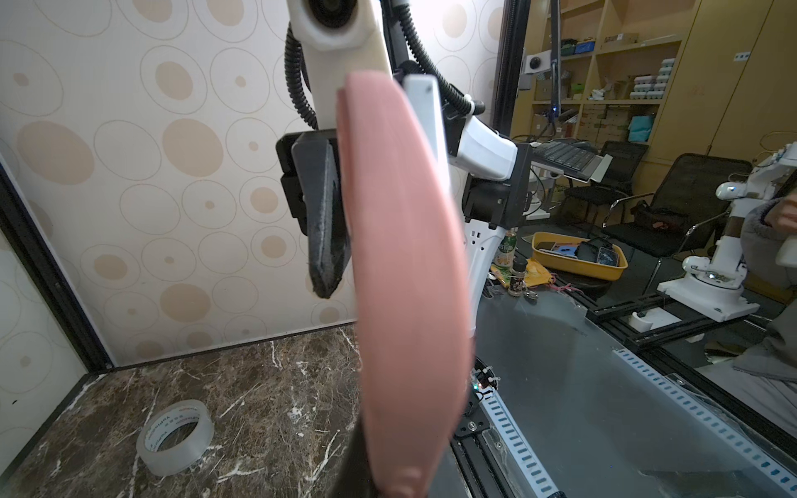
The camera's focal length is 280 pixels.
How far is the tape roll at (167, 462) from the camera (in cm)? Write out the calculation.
True size ≈ 10.6 cm
Edges: (158, 412), (194, 462)
Size in pixels = √((194 - 158)² + (462 - 412)²) = 62 px
Depth = focal length · true size / size in pixels = 280 · 10.6 / 62 = 47.9 cm
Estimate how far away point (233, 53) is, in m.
0.525
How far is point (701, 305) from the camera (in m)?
0.750
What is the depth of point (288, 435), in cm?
50.0
